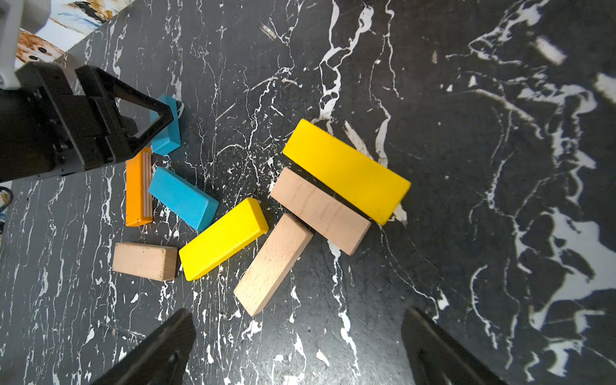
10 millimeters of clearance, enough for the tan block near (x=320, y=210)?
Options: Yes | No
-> No
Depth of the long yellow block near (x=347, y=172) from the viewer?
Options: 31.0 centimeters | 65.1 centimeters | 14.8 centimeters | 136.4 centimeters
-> 14.8 centimeters
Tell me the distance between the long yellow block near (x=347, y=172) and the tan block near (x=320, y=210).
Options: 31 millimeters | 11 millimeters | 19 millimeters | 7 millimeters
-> 31 millimeters
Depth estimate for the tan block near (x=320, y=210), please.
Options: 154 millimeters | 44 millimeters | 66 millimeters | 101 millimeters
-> 154 millimeters
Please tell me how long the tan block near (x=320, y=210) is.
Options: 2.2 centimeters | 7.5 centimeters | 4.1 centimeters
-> 7.5 centimeters
